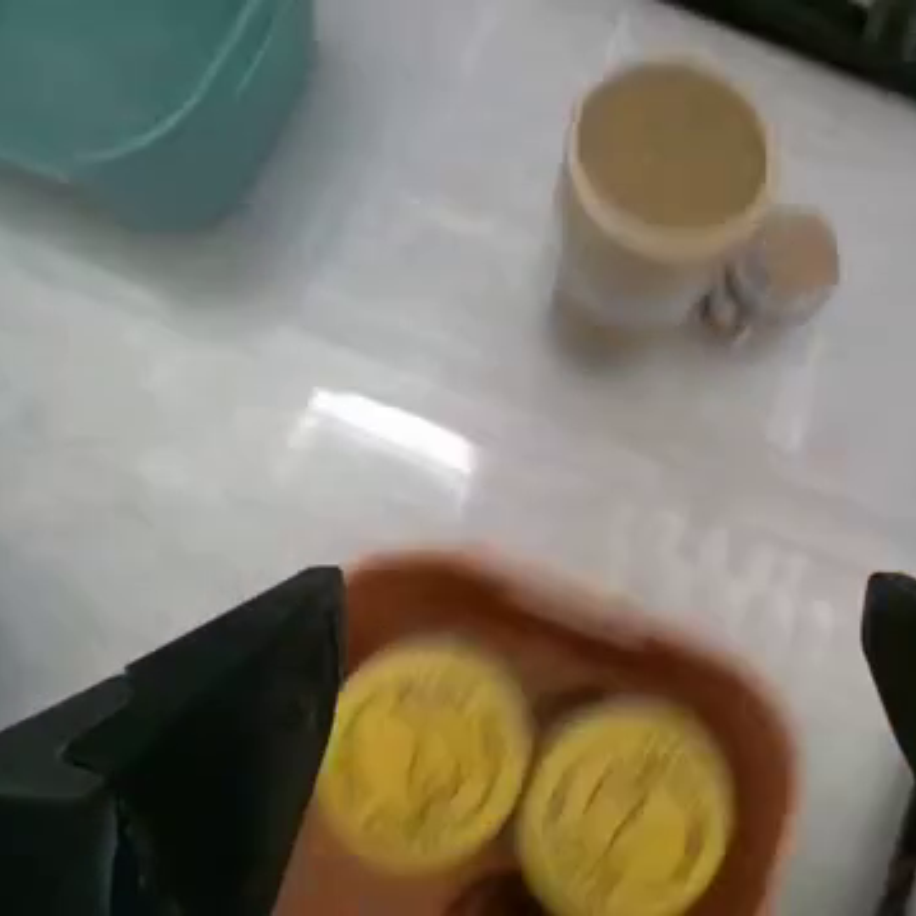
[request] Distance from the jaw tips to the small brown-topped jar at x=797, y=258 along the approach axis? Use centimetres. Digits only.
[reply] 19.2
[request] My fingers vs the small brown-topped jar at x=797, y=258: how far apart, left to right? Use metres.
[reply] right: 0.079
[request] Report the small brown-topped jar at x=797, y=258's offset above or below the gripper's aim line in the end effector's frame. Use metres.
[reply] up: 0.022
